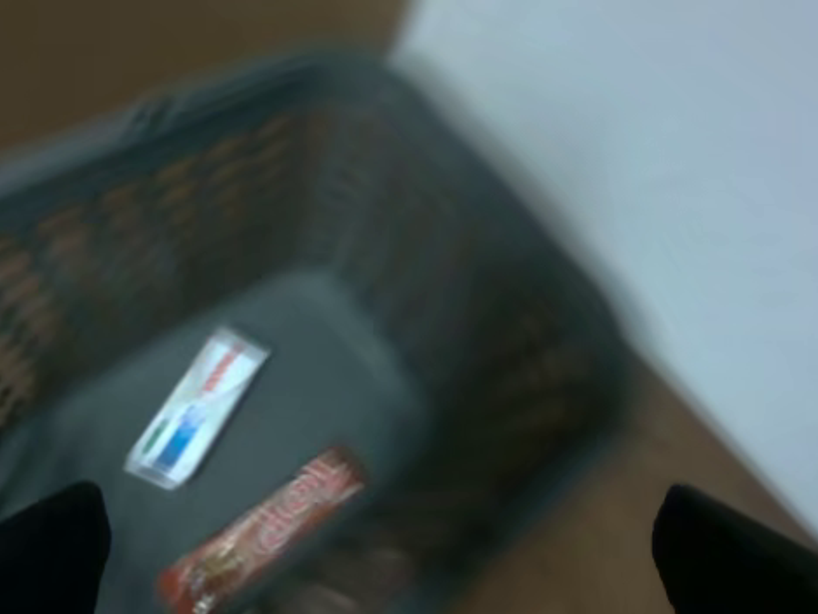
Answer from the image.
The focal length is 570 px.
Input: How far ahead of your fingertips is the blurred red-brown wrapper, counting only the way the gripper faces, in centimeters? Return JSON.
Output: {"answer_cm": 26.2}
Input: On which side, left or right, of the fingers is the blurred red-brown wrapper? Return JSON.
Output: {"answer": "left"}
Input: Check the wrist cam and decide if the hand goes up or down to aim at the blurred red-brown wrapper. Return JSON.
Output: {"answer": "down"}
